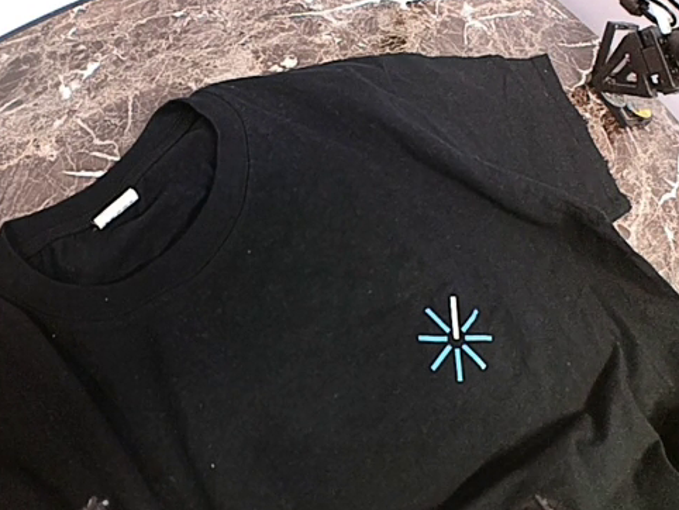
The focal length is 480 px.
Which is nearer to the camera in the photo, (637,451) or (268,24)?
(637,451)

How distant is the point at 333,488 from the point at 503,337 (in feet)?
0.49

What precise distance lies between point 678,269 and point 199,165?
0.44 metres

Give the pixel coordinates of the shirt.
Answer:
(293, 259)

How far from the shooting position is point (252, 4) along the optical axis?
15.48 inches

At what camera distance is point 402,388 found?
276mm

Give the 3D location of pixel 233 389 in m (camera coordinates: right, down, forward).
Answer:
(-0.056, 0.072, 0.247)

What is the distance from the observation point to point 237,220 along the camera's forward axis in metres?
0.29

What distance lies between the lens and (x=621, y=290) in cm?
34.4

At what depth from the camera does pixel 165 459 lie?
0.22 m

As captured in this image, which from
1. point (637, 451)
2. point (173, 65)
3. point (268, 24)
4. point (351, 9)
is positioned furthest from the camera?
point (351, 9)

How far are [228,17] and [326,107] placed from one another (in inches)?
5.34

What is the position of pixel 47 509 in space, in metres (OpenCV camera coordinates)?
(-0.145, 0.127, 0.187)

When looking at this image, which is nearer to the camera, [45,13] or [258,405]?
[258,405]

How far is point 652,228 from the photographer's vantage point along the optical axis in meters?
0.41

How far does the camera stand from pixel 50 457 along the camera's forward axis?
0.20 meters

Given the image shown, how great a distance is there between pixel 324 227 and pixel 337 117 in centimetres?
8.9

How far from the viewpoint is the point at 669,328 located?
13.08 inches
